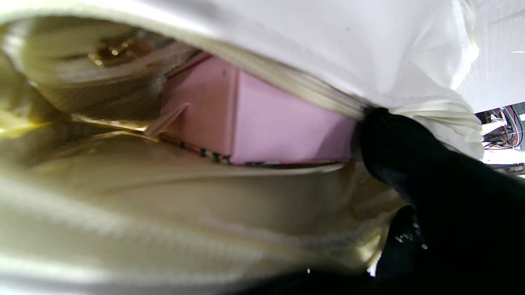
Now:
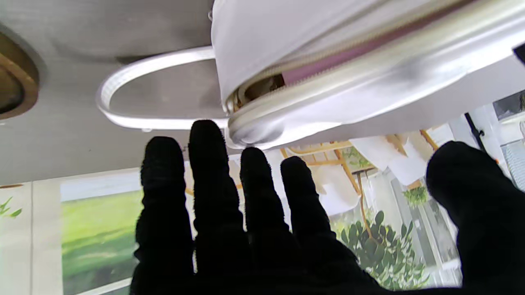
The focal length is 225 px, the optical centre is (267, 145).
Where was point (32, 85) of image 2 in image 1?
out of view
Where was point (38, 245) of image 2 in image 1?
out of view
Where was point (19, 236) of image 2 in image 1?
out of view
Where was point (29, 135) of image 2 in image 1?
out of view
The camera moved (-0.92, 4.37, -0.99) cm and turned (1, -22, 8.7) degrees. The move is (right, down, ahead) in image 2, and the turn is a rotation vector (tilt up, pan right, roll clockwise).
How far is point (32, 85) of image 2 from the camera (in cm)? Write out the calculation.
Match in image 1: out of view, so can't triangulate
Depth ~ 14.9 cm
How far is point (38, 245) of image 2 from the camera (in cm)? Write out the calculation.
Match in image 1: out of view, so can't triangulate
Depth ~ 39.3 cm
